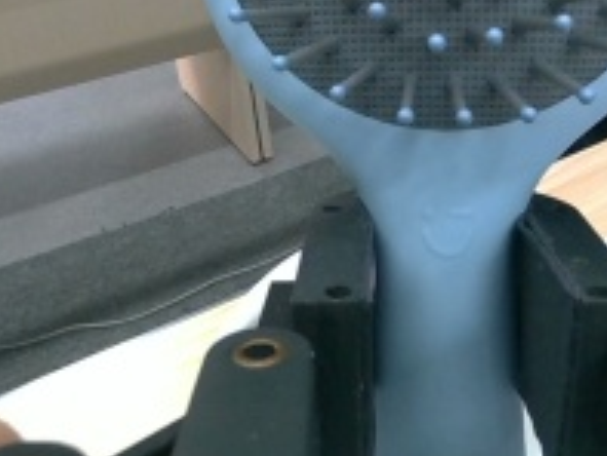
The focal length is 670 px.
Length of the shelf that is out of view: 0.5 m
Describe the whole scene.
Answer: A blue hairbrush with ball-tipped bristles is held upright between the black jaws of a gripper. Behind it are a grey, fabric-like surface, a thin cable and a small wooden block beneath a beige object. Pale wood-like surfaces show on both sides of the gripper.
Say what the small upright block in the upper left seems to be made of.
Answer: Light-coloured wood
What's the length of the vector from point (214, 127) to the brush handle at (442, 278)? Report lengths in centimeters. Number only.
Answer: 194.7
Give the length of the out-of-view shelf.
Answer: The out-of-view shelf is 0.5 m long.
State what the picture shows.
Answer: The picture shows a black gripper holding a blue hairbrush by its handle.
